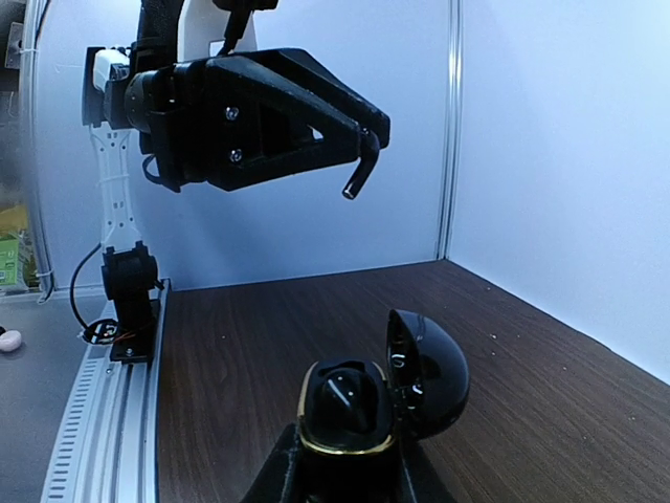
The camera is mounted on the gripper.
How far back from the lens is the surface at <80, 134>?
around 56.5cm
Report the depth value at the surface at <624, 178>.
around 47.6cm
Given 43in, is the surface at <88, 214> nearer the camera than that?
yes
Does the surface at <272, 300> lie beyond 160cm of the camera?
no
